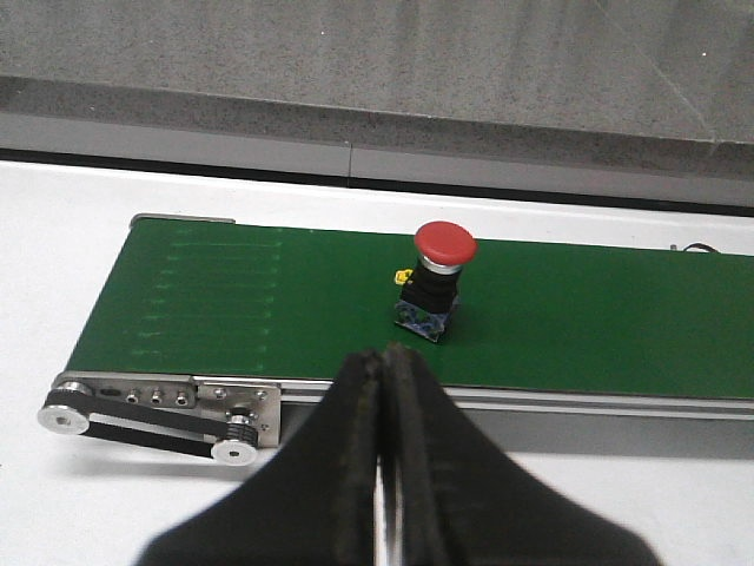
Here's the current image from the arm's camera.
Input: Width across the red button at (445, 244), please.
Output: The red button at (445, 244) measures 3.7 centimeters across.
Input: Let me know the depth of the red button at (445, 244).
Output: The red button at (445, 244) sits 34.4 centimeters from the camera.
